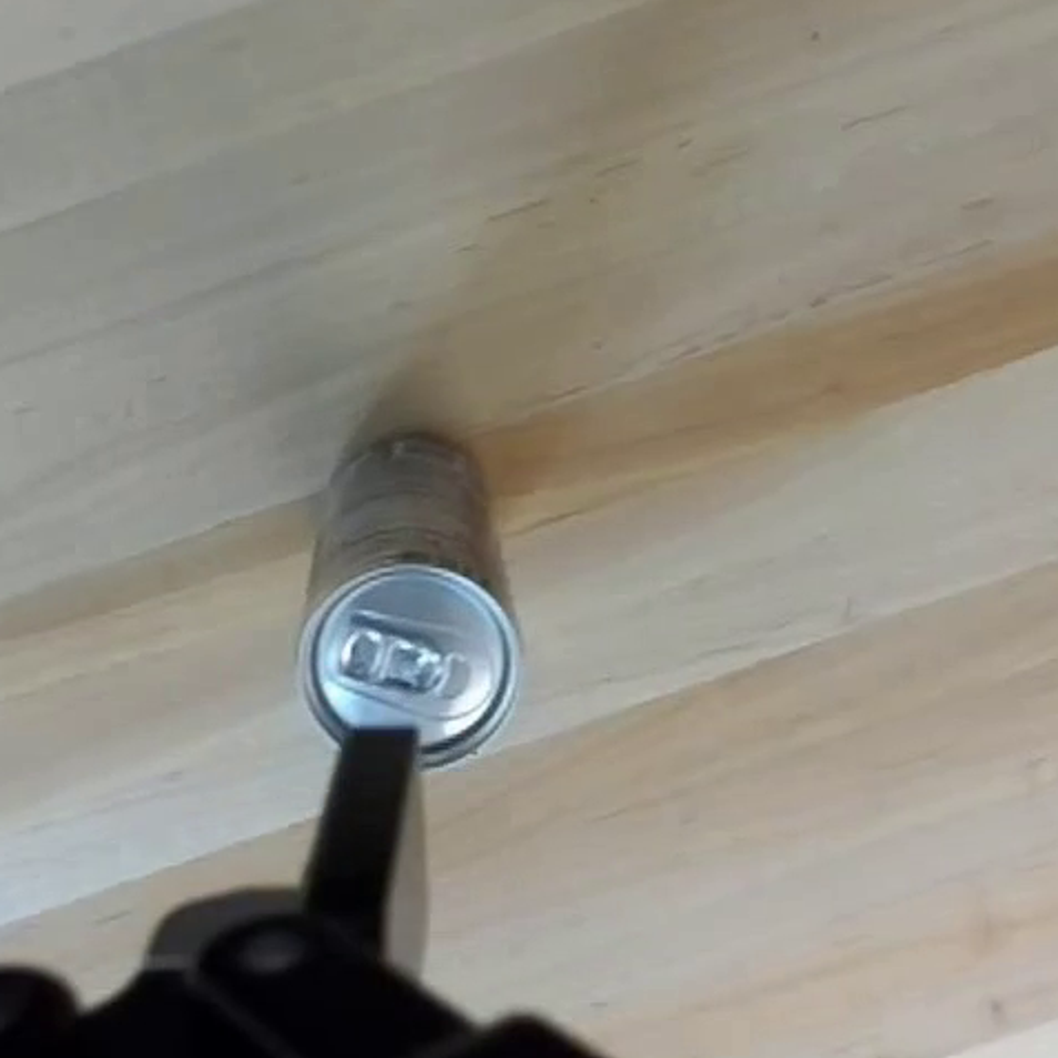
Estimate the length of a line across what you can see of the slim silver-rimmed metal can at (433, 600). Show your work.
Physical size ≈ 4.7 cm
Edge pixels: (311, 581), (513, 614)
Size in the image = √((513 − 311)² + (614 − 581)²) = 205 px
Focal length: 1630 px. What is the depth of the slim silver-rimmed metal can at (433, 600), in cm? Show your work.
Depth = focal length × physical size ÷ size in the image = 1630 × 4.7 ÷ 205 = 37.4 cm
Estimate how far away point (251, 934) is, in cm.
11.7
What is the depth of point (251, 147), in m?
0.461
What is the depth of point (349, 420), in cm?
48.9
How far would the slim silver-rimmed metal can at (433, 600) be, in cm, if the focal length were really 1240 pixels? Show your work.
Depth = focal length × physical size ÷ size in the image = 1240 × 4.7 ÷ 205 = 28.4 cm
